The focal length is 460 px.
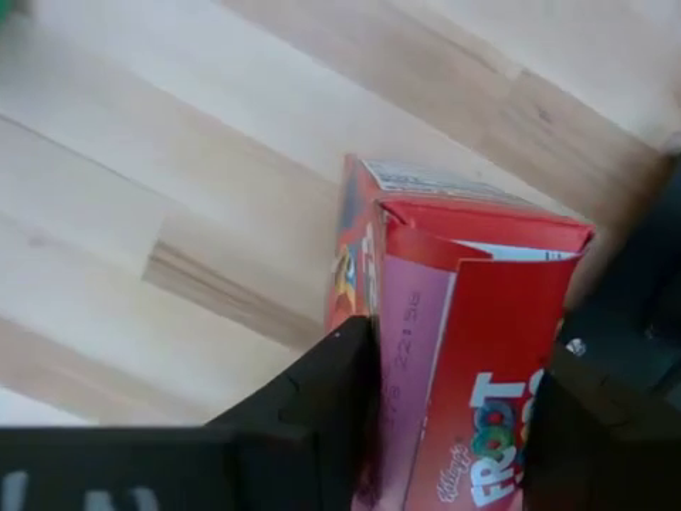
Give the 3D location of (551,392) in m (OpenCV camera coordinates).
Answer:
(0.033, 0.021, 0.068)

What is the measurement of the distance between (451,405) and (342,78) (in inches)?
6.71

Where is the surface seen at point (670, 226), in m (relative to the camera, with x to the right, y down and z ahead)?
(0.148, -0.013, 0.190)

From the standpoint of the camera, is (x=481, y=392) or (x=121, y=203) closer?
(x=481, y=392)

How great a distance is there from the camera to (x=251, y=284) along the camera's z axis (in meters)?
0.239

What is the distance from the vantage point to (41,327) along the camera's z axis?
25.1cm

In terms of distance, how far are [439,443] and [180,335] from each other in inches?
7.72

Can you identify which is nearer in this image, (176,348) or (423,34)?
(423,34)

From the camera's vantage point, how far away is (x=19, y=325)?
9.89 inches

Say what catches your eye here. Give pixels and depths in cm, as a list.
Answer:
- red cereal box (473,297): 7.3 cm

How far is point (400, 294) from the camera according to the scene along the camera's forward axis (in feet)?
0.259

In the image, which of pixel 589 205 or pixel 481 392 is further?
pixel 589 205

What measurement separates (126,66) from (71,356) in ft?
0.499

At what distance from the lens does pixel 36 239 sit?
0.782 feet

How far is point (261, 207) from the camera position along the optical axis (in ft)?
0.748

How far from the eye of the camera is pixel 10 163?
22.9 cm

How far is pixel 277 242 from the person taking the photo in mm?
232
